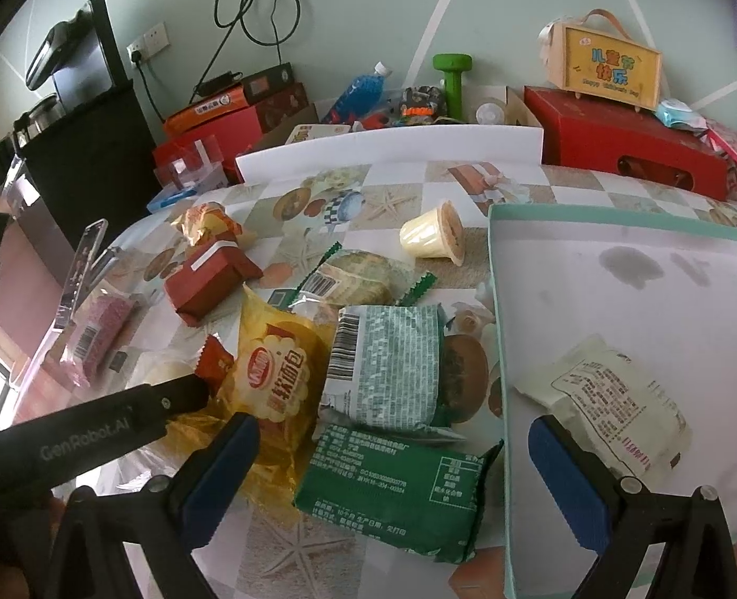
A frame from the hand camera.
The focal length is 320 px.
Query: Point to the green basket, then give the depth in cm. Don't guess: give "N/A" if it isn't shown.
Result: N/A
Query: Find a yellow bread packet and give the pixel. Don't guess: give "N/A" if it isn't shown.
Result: (275, 369)
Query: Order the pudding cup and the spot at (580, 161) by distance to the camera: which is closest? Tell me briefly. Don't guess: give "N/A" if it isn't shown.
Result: Closer: the pudding cup
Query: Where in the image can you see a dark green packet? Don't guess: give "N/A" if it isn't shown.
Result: (396, 491)
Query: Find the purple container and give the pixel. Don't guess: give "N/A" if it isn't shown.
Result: N/A
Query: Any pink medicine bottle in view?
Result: no
